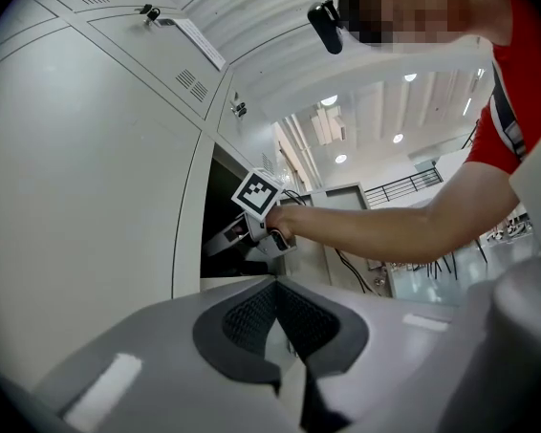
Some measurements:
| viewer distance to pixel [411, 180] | 4.343 meters |
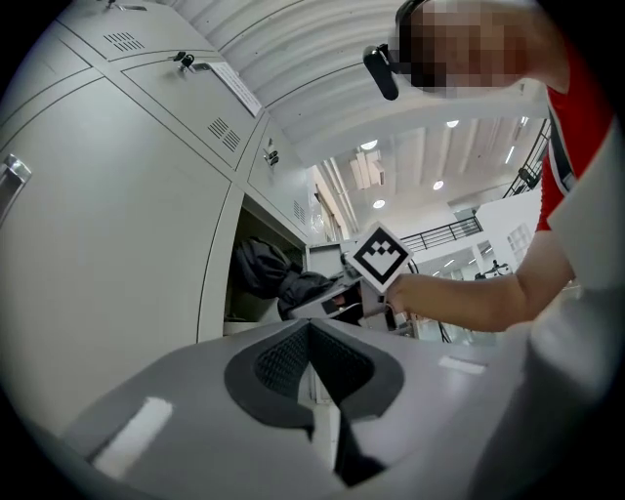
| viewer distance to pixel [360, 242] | 0.177 meters |
